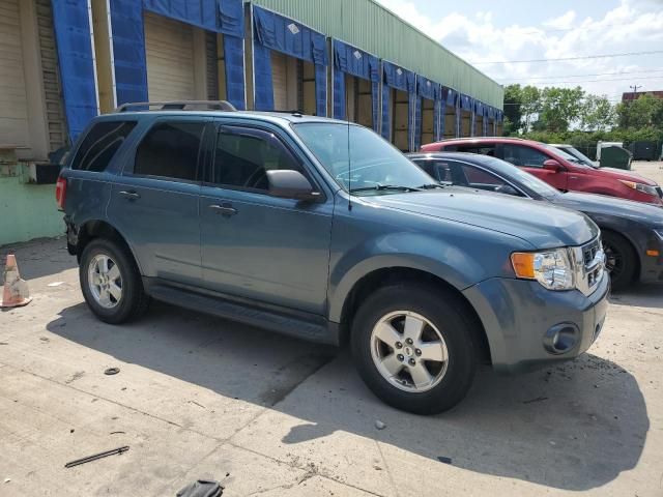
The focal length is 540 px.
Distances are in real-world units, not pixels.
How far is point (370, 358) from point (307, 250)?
834mm

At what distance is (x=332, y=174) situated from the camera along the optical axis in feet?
12.3

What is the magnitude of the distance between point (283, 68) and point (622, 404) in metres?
16.2

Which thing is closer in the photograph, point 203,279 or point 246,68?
point 203,279

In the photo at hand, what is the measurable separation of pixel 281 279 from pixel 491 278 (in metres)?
1.48

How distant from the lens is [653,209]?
6.18 meters

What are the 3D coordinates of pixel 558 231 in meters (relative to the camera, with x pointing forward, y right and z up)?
(3.26, 1.37, 0.10)

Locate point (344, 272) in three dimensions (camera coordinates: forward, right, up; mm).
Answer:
(3488, 84, -158)

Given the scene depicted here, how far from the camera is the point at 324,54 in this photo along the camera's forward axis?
17.6 m

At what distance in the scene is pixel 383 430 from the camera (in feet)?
10.6

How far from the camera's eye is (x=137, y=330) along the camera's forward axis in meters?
4.82

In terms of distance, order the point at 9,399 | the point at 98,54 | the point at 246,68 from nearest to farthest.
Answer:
the point at 9,399
the point at 98,54
the point at 246,68

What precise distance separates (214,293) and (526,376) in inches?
96.3

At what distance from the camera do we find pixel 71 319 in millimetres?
5125

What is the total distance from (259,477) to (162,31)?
11872mm

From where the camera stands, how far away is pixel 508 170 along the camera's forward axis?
674cm

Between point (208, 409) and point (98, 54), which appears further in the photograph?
point (98, 54)

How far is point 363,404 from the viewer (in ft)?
11.6

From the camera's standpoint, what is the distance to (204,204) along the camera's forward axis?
417cm

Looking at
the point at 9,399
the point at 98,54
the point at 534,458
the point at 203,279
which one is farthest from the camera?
the point at 98,54

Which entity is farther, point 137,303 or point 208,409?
point 137,303

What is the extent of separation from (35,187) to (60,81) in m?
1.83

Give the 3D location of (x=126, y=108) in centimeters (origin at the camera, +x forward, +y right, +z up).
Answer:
(533, -202, 139)
